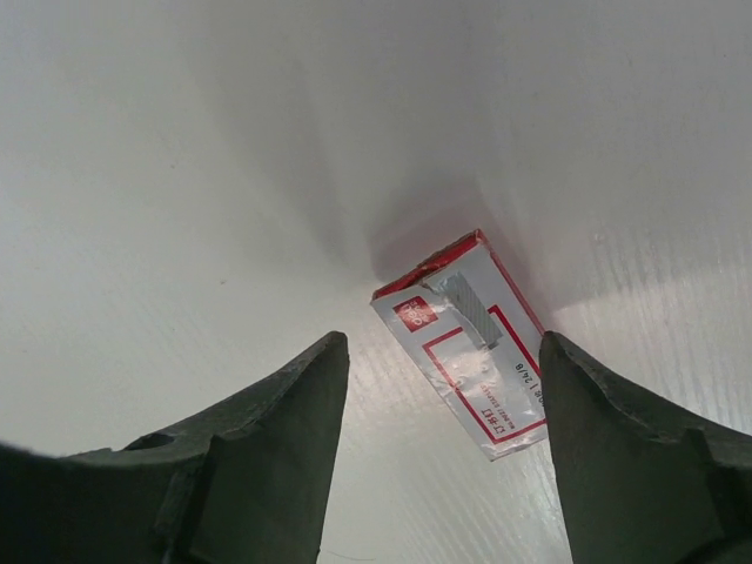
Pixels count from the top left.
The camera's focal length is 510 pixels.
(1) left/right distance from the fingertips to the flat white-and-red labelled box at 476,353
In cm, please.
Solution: Right by 1.0 cm
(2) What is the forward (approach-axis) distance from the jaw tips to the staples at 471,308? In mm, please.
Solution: 8 mm
